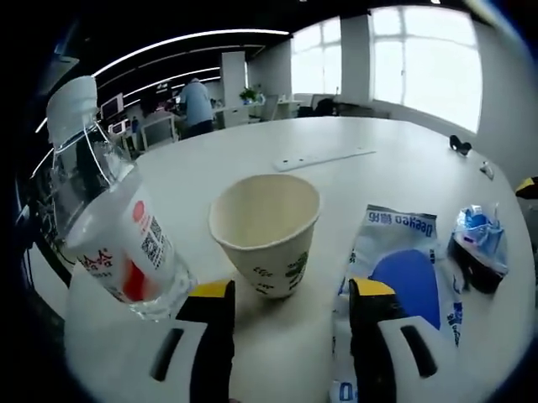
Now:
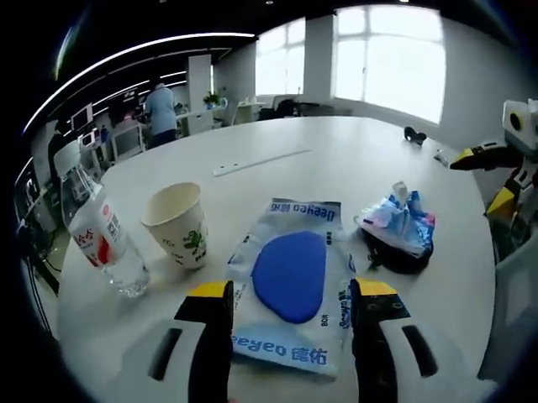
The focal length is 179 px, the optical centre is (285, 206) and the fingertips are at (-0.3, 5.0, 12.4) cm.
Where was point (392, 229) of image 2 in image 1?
[486, 249]
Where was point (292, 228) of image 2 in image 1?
[398, 245]
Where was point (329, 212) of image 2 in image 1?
[428, 226]
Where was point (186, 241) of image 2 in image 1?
[291, 268]
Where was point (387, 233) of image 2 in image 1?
[482, 252]
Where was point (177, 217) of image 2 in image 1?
[294, 237]
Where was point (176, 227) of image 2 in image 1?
[283, 251]
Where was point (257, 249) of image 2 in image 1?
[368, 272]
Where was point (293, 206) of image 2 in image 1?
[395, 217]
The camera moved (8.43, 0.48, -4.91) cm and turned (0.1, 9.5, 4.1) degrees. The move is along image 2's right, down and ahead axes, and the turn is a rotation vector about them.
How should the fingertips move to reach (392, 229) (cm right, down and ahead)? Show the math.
In image 1: (486, 249)
Lens distortion: too large to triangulate
Estimated depth ≈ 17.6 cm
Right of the camera ≈ 12.1 cm
Down from the camera ≈ 2.6 cm
From the fingertips = (right, down, depth) − fingertips = (12.1, 2.6, 17.6) − (-0.3, 5.0, 12.4) = (12.4, -2.4, 5.2) cm
Would closing now pinch that exact spot? no
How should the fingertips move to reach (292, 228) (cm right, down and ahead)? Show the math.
In image 1: (398, 245)
Lens distortion: too large to triangulate
Estimated depth ≈ 22.5 cm
Right of the camera = (x − centre x) × depth ÷ focal length = (292 − 285) × 22.5 ÷ 179 = 0.9 cm
Down from the camera = (y − centre y) × depth ÷ focal length = (228 − 206) × 22.5 ÷ 179 = 2.8 cm
From the fingertips = (right, down, depth) − fingertips = (0.9, 2.8, 22.5) − (-0.3, 5.0, 12.4) = (1.2, -2.2, 10.1) cm
Would closing now pinch that exact spot? no
